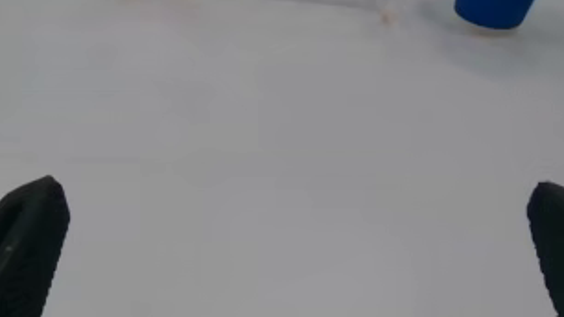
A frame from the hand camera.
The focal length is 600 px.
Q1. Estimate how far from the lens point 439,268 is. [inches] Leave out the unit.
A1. 12.1

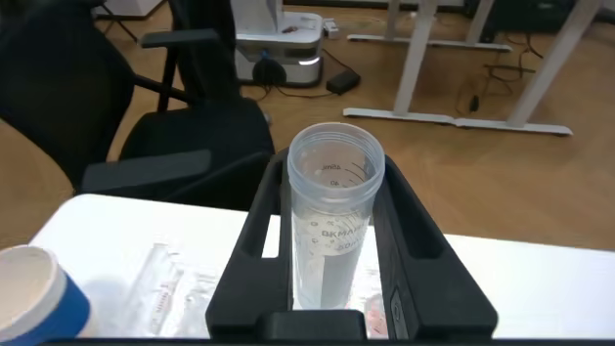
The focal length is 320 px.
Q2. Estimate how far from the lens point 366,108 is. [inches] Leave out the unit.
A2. 67.9

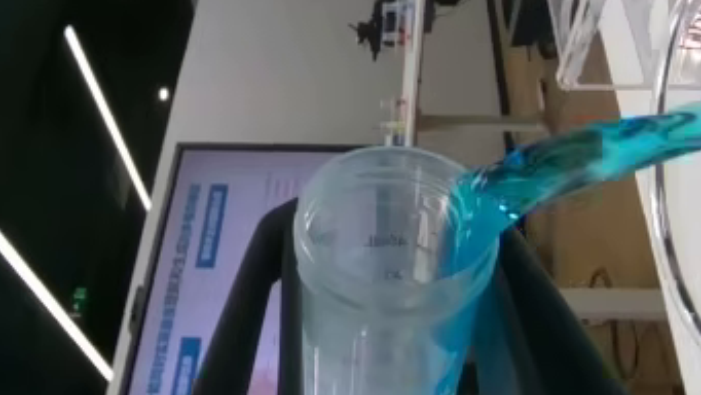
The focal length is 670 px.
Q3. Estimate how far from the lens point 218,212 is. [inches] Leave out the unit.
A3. 130.4

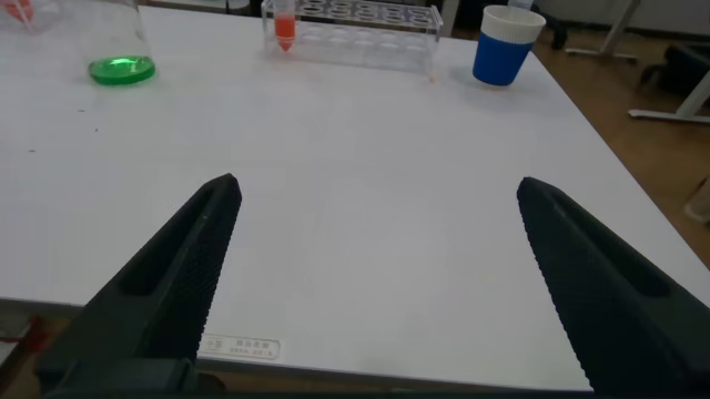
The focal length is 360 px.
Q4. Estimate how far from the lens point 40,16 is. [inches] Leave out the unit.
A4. 21.1

